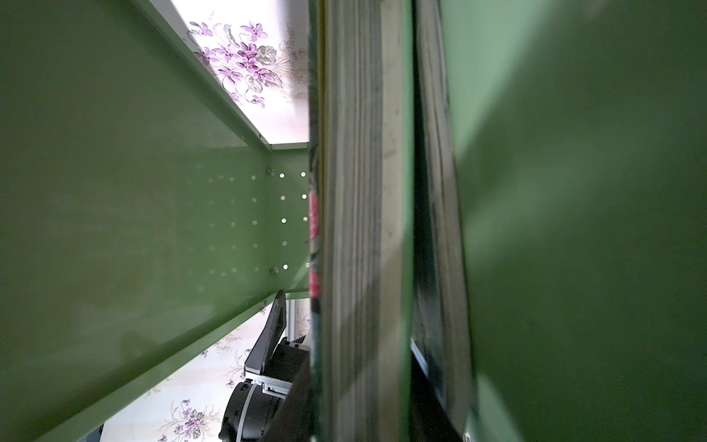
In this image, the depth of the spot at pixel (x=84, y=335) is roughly 10.5 cm.
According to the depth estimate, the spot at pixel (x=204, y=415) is 74.5 cm from the camera.
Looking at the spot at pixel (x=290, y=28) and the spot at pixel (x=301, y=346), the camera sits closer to the spot at pixel (x=290, y=28).
